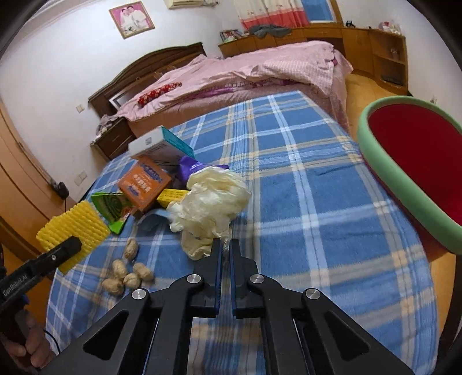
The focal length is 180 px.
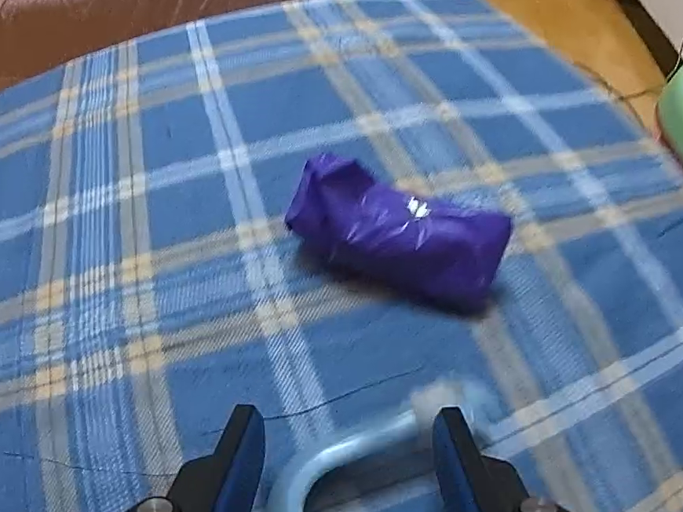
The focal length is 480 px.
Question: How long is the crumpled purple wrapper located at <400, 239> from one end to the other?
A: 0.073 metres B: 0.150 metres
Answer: A

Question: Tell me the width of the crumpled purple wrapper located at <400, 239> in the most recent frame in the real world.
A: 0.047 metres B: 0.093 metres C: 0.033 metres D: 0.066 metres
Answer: C

